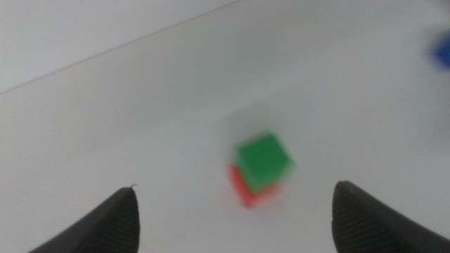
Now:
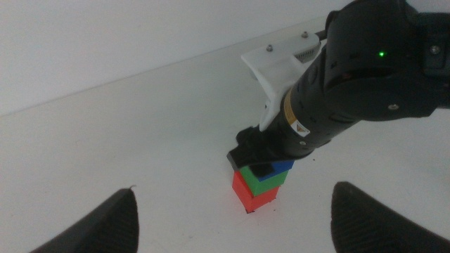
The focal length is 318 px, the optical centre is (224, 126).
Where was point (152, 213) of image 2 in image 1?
[140, 210]
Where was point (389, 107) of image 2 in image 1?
moved
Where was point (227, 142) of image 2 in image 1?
[225, 124]
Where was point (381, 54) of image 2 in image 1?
moved
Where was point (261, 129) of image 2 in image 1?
moved
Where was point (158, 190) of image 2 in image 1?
[147, 184]
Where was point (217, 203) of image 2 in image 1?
[212, 197]
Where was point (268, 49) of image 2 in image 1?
moved
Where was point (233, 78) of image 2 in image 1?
[229, 44]
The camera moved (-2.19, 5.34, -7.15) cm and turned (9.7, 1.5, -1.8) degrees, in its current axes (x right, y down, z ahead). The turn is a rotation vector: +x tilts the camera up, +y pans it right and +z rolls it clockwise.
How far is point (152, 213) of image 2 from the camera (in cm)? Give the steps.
Match in image 1: (140, 210)
Lens distortion: small
Without the rotation = (140, 210) rotated by (-9.7, -1.5, 1.8) degrees = (122, 269)
Shift in y = 269 - 213 = 56 px
Pixels from centre = 269 - 126 = 143 px
Depth = (focal length * move down - pixels from centre * move ahead) / shift = (318 * 5.34 - 143 * (-7.15)) / 56 = (1698.12 - (-1022.45)) / 56 = 2720.57 / 56 = 48.6 cm
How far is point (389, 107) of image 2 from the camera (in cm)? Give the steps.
Match in image 1: it moved, so can't triangulate
Depth by eye ≈ 18.3 cm
